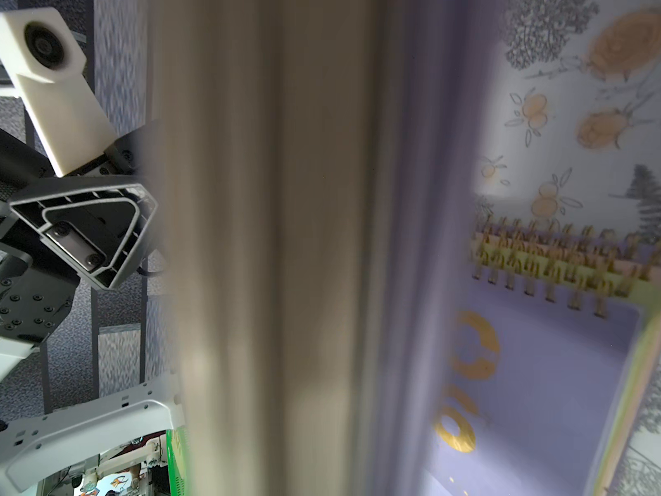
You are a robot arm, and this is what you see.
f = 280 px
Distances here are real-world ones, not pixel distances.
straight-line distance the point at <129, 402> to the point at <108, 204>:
353 mm
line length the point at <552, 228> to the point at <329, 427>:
182 mm
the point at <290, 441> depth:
62 mm
